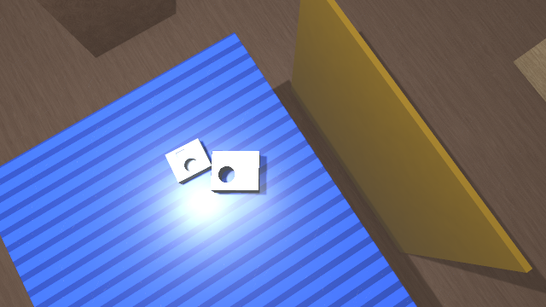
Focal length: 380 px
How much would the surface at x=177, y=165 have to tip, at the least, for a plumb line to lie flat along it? 90°
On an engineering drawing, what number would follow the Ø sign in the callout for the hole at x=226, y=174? 4.9 cm
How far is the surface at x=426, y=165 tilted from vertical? 0°
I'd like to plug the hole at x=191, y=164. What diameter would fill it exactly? 4.1 cm
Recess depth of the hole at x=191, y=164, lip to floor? 3.2 cm
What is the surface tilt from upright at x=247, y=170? 90°
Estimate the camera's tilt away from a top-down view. 12°
